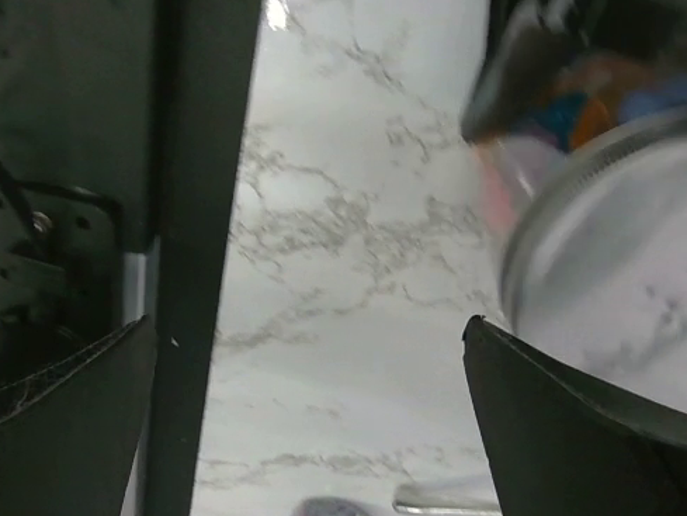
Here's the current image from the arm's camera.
Is the jar located at <655, 262> to the gripper's left or to its right?
right
Is the metal strip located at <439, 508> to the gripper's left or to its right?
right
